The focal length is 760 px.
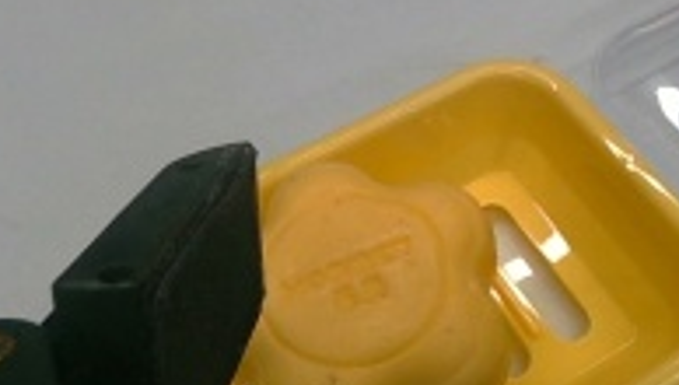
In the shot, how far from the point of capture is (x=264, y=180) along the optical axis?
17.9 cm

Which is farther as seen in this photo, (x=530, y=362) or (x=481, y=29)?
(x=481, y=29)

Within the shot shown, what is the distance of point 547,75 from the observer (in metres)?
0.185

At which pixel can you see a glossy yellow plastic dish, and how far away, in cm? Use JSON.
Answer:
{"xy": [659, 313], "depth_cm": 16.8}

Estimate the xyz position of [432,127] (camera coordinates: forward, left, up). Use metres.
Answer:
(0.189, -0.024, 0.016)

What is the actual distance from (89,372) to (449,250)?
0.094 metres

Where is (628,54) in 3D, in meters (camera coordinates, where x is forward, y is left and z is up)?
(0.232, -0.092, 0.044)

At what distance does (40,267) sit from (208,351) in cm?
15.1

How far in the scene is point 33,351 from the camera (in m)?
0.068

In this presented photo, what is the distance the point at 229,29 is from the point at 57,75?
0.057 metres

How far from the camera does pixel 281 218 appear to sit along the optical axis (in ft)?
0.536

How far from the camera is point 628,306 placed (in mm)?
176

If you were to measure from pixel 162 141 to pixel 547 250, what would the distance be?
0.119 m

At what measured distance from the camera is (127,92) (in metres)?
0.249

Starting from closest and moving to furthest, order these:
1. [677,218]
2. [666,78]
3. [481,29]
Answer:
[677,218] → [666,78] → [481,29]

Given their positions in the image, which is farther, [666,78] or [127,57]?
[127,57]

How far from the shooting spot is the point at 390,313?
0.481 ft

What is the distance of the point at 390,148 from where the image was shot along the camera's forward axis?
18.8cm
